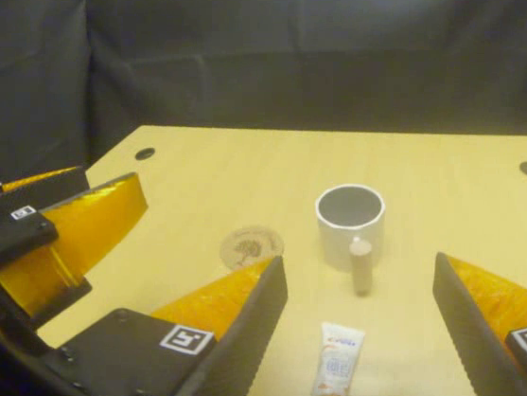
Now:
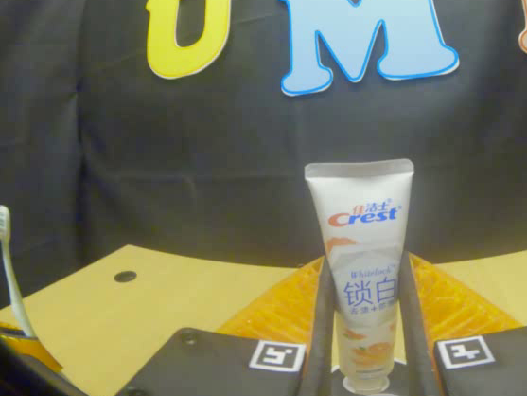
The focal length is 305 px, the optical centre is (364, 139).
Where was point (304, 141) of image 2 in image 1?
[304, 23]
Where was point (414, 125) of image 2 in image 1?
[397, 18]
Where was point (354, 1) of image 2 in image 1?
out of view
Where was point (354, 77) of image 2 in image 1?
out of view
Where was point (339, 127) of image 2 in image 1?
[335, 17]
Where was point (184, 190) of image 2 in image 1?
[195, 71]
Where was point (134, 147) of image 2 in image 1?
[148, 38]
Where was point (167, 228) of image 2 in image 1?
[176, 107]
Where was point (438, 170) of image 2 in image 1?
[412, 55]
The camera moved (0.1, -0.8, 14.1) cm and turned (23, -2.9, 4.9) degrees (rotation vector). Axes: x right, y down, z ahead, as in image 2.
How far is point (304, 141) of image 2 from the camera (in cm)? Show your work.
Match in image 1: (304, 23)
Lens distortion: too large to triangulate
Depth ≈ 60.0 cm
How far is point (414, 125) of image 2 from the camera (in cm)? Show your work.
Match in image 1: (397, 18)
Lens distortion: too large to triangulate
Depth ≈ 56.2 cm
